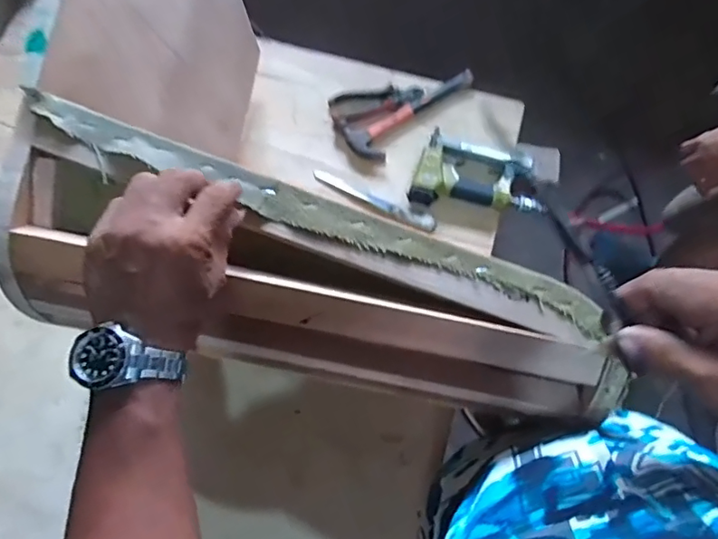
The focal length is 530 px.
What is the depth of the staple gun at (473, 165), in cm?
93.9
